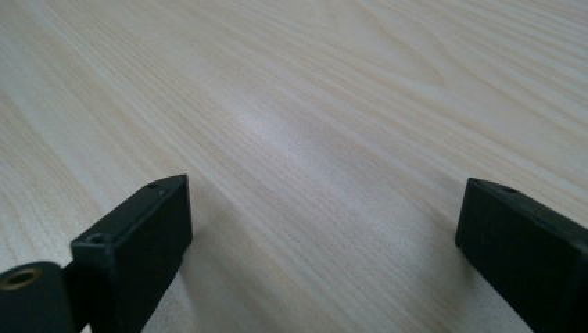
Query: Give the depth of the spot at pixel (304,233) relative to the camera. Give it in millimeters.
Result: 103 mm
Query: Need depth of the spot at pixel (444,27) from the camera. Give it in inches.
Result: 5.9 in
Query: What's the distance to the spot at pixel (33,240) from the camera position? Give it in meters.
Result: 0.101 m
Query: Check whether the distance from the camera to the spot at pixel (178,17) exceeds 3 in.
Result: Yes
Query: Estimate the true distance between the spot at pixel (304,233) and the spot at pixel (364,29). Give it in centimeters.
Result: 10.6 cm
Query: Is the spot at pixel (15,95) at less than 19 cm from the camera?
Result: Yes
